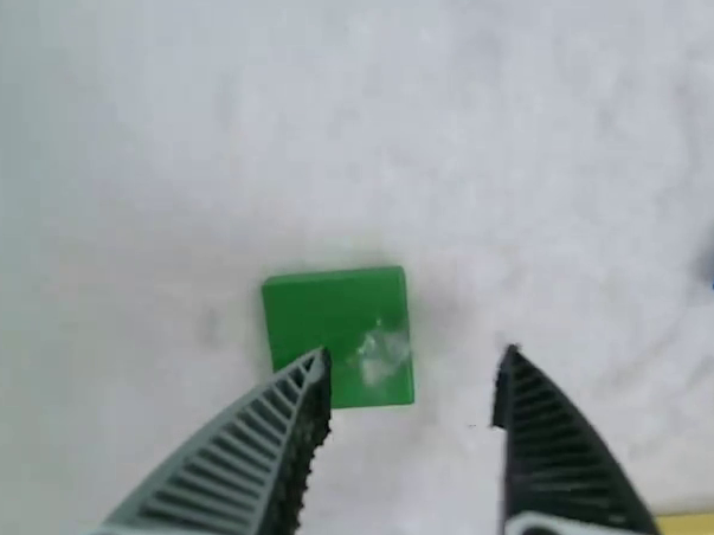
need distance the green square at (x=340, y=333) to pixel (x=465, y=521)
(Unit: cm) 6.8
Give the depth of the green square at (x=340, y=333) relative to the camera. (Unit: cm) 13.6
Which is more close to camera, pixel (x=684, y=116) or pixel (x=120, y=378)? pixel (x=684, y=116)
